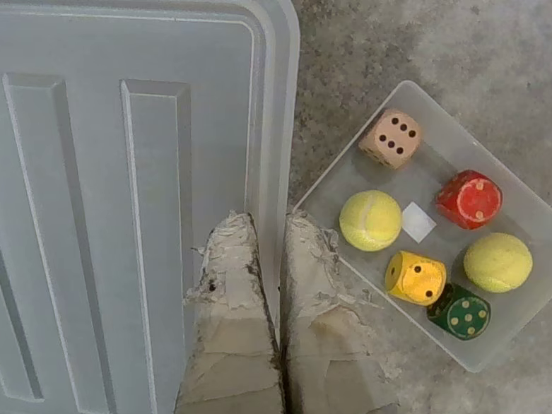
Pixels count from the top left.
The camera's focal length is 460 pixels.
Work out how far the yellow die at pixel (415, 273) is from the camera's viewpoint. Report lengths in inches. 19.0 in
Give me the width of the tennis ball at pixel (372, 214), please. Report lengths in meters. 0.063 m
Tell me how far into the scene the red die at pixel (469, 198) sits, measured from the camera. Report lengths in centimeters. 47.2 cm
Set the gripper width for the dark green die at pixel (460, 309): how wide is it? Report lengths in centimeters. 5.7 cm
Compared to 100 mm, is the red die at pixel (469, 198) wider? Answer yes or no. No
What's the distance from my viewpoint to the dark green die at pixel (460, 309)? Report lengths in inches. 19.2 in
